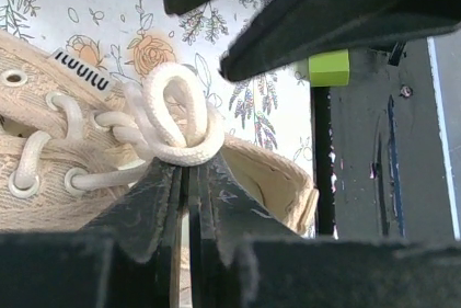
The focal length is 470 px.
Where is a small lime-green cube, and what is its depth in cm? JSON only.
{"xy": [331, 71], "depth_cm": 30.5}
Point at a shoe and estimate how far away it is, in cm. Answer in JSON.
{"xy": [11, 151], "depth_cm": 14.1}
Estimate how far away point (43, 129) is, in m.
0.148
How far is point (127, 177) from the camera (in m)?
0.145
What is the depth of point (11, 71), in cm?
16.0
